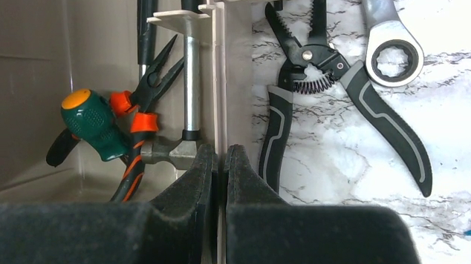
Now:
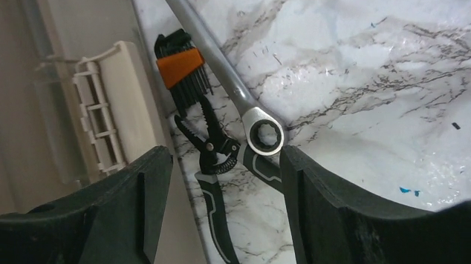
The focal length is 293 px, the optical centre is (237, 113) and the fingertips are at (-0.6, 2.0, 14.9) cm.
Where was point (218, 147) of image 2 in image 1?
[316, 60]
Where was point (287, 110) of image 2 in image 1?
[430, 38]
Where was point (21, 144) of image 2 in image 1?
out of view
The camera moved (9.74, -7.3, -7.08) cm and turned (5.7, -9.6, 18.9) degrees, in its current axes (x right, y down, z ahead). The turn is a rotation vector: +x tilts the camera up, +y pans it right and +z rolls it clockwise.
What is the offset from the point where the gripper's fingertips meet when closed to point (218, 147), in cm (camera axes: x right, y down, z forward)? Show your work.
In image 1: (316, 60)
Lens distortion: small
With the camera's turn undone = (316, 60) rotated by (-5.7, 9.6, -18.9) degrees = (351, 55)
Disparity in x = 351 − 218 = 133 px
Pixels from centre = 351 − 237 = 114 px
Depth = (focal length × move right − pixels from centre × move ahead) ÷ disparity = (293 × 9.74 − 114 × (-7.08)) ÷ 133 = (2853.82 − (-807.12)) ÷ 133 = 3660.94 ÷ 133 = 27.5 cm
Right of the camera = (x − centre x) × depth ÷ focal length = (218 − 237) × 27.5 ÷ 293 = -1.8 cm
Down from the camera = (y − centre y) × depth ÷ focal length = (147 − 113) × 27.5 ÷ 293 = 3.2 cm
From the fingertips = (right, down, depth) − fingertips = (-1.8, 3.2, 27.5) − (-0.6, 2.0, 14.9) = (-1.2, 1.2, 12.6) cm
Is that point where the fingertips would close? no
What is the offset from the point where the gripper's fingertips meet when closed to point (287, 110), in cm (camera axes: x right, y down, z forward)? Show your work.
In image 1: (430, 38)
Lens distortion: small
With the camera's turn undone = (430, 38) rotated by (-5.7, 9.6, -18.9) degrees = (465, -11)
Disparity in x = 465 − 287 = 178 px
Pixels from centre = 465 − 237 = 228 px
Depth = (focal length × move right − pixels from centre × move ahead) ÷ disparity = (293 × 9.74 − 228 × (-7.08)) ÷ 178 = (2853.82 − (-1614.24)) ÷ 178 = 4468.06 ÷ 178 = 25.1 cm
Right of the camera = (x − centre x) × depth ÷ focal length = (287 − 237) × 25.1 ÷ 293 = 4.3 cm
Down from the camera = (y − centre y) × depth ÷ focal length = (110 − 113) × 25.1 ÷ 293 = -0.3 cm
From the fingertips = (right, down, depth) − fingertips = (4.3, -0.3, 25.1) − (-0.6, 2.0, 14.9) = (4.9, -2.3, 10.2) cm
Is that point where the fingertips would close? no
